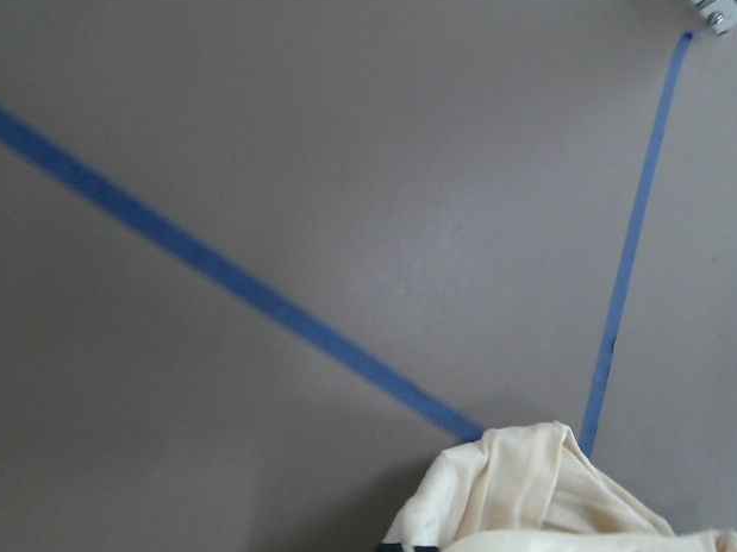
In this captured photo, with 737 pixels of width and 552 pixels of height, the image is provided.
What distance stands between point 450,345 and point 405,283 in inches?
1.36

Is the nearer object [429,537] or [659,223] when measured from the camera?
[429,537]

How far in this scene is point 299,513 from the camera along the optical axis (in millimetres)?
198

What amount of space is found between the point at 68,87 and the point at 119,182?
0.128 ft

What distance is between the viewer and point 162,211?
203 millimetres

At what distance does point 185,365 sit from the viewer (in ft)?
0.63

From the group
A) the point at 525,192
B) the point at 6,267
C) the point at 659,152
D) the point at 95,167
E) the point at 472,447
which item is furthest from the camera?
the point at 659,152

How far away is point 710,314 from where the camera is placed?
0.34 m

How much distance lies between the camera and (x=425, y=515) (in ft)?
0.62

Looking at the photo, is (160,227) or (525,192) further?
(525,192)

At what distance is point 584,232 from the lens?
0.31 meters

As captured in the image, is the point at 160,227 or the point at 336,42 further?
the point at 336,42

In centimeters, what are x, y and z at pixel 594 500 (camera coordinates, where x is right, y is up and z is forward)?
(9.5, -9.4, 23.1)

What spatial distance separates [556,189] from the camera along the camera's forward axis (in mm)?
305

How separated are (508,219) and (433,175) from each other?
4.7 cm

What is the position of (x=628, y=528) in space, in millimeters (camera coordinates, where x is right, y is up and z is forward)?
(109, -106, 230)

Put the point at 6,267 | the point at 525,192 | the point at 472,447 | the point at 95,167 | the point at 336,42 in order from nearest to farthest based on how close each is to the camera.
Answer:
the point at 6,267
the point at 95,167
the point at 472,447
the point at 336,42
the point at 525,192

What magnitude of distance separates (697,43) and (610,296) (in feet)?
0.81

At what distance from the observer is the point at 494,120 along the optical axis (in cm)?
29.7

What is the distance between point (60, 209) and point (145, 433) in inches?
3.17

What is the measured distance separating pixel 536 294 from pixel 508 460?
9.1 centimetres

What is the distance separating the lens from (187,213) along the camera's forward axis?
0.21 metres

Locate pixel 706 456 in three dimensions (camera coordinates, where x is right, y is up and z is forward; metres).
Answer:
(0.186, -0.099, 0.302)
